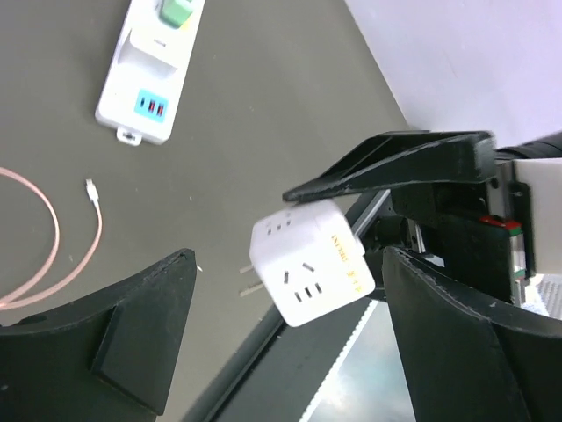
Suppose someone mistakenly exchanged the positions of the white power strip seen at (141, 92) and the plug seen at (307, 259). Would the white power strip end up on the left or right of the plug from this camera's view? -> Right.
Sweeping a sheet leftward across the whole view, which ends up covered last: the plug or the white power strip? -> The white power strip.
If the gripper traveled in a straight line from the camera to each object, which trip would be shorter, the white power strip or the plug? -> The plug.
If you swept your eyes up from the bottom edge of the picture, which of the plug or the white power strip would you come to first? -> The plug.
